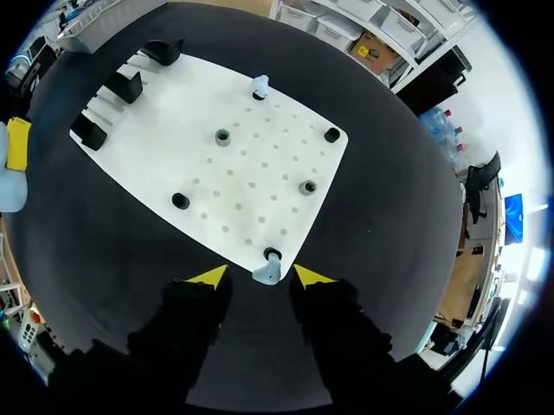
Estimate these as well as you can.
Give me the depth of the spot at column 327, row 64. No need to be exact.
It's 19 cm away.
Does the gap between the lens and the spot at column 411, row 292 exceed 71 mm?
yes
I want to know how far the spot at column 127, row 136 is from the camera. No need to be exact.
I'd say 13 cm.
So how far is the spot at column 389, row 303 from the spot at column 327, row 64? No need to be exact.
Straight line: 32 cm.
